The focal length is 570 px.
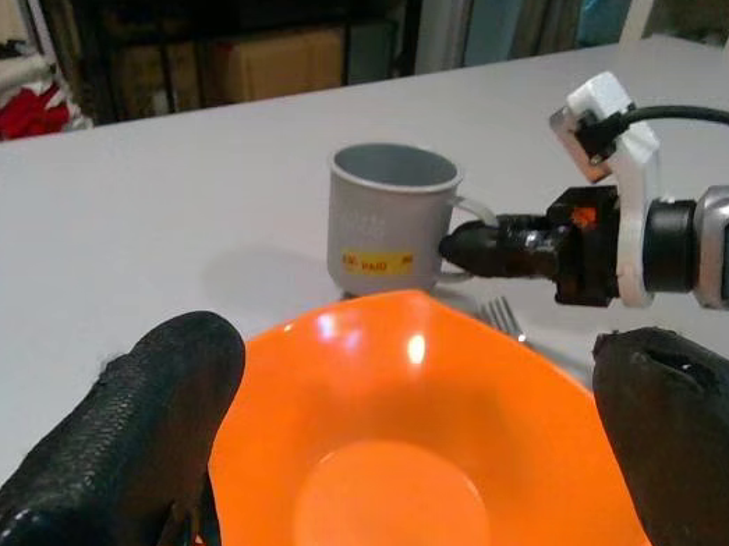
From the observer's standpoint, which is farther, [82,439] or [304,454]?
[304,454]

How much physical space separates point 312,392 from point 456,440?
7.5cm

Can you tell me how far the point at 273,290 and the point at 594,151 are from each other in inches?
9.16

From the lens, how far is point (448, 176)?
0.35 m

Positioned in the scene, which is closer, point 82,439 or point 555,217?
point 82,439

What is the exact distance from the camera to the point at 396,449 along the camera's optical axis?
282 millimetres

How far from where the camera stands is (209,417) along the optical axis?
0.09m

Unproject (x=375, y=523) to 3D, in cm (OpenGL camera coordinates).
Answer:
(0.5, -11.3, -24.9)

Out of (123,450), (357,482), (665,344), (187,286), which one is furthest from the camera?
(187,286)

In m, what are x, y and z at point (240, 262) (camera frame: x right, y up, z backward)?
(-0.093, 0.007, -0.428)

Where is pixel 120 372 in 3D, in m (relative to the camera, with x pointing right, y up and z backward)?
(-0.031, -0.013, -0.071)

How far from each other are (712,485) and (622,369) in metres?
0.03

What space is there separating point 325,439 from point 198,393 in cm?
20.9

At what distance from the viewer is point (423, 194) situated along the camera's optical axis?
31.6 centimetres

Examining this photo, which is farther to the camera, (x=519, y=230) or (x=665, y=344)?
(x=519, y=230)

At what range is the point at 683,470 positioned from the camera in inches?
2.89

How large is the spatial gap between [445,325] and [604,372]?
0.20 metres

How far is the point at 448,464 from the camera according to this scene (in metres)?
0.28

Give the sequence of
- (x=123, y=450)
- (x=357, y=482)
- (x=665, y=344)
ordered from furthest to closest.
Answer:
(x=357, y=482)
(x=665, y=344)
(x=123, y=450)

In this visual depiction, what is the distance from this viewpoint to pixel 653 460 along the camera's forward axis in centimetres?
8.1

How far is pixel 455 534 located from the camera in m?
0.25

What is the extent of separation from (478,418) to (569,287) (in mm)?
86

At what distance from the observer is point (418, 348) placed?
0.29 m
